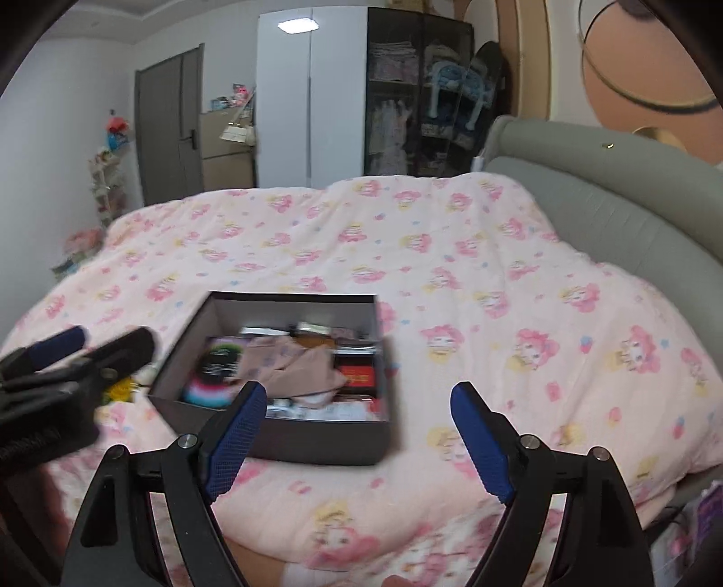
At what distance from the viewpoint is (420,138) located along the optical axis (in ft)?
5.74

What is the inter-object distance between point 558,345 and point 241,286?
64.9 cm

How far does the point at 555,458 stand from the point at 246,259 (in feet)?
2.75

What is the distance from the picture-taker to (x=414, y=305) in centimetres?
59.5

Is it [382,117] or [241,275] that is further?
[382,117]

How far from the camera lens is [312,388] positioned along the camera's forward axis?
35.2cm

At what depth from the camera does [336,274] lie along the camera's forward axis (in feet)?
2.33

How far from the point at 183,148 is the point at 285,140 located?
1276 mm

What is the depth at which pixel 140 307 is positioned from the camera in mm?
537

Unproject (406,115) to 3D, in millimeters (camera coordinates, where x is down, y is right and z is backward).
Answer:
(-1409, 363, -1653)

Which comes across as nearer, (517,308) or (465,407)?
(465,407)

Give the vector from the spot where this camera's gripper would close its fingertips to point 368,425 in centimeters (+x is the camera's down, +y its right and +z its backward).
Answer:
(8.4, 1.1, -13.9)

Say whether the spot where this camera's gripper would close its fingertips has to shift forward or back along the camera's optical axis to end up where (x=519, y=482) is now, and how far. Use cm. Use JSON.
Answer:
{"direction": "back", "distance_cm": 7.1}

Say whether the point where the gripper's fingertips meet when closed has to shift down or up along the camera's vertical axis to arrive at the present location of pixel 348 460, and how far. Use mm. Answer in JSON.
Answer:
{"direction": "down", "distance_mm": 150}

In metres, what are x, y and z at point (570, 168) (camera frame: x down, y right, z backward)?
(-0.494, 0.753, -0.671)

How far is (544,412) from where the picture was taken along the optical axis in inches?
11.67

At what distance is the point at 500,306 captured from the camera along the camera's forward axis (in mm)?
510

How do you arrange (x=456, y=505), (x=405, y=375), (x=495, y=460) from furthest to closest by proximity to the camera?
(x=405, y=375)
(x=456, y=505)
(x=495, y=460)

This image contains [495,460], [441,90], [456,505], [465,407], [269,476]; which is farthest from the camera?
[441,90]

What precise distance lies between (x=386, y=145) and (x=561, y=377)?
1.96m

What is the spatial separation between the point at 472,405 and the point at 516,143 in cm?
137.9

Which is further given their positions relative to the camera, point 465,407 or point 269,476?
point 269,476

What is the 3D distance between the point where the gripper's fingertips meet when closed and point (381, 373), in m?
0.23

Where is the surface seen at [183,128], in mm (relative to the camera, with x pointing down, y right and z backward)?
(-1751, -1689, -1886)

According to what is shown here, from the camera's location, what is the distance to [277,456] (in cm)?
31.1

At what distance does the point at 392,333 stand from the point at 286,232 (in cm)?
56.7

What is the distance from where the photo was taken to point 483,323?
490 millimetres
